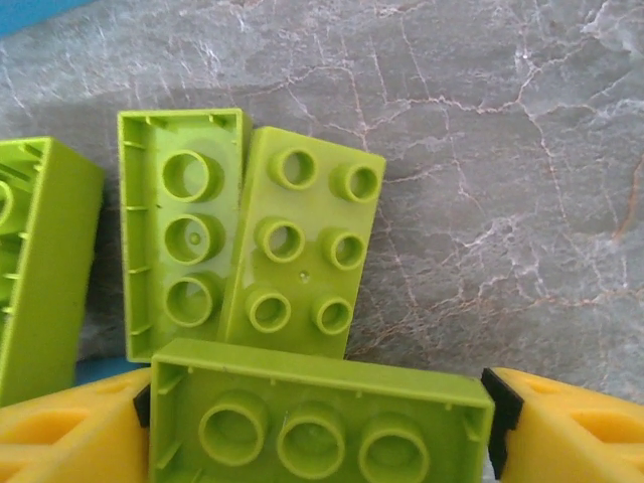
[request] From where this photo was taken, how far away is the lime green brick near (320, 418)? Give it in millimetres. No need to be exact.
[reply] 77
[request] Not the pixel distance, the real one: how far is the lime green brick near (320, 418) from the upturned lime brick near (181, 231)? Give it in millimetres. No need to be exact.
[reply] 57
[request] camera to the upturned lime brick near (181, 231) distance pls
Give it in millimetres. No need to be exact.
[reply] 101
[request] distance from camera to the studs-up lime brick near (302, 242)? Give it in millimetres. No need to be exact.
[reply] 88
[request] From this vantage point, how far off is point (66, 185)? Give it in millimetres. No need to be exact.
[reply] 95
